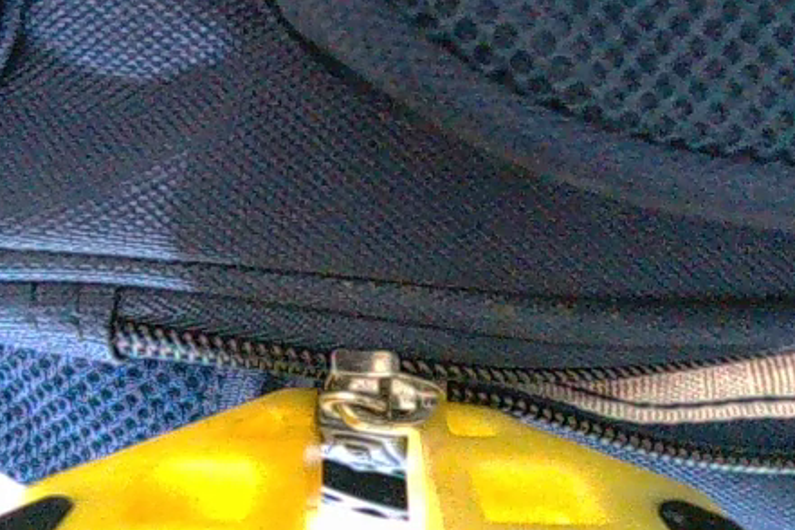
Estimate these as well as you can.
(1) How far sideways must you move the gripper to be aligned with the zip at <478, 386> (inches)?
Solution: Right: 0.6 in
